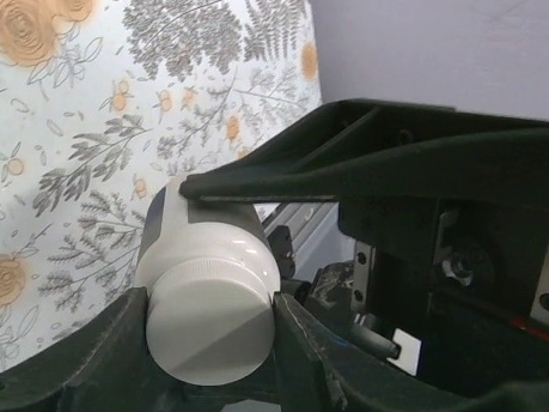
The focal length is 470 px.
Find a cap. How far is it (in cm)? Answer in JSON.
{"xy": [207, 296], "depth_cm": 13.3}
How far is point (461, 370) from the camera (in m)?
0.180
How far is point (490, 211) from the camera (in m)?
0.164
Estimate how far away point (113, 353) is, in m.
0.100
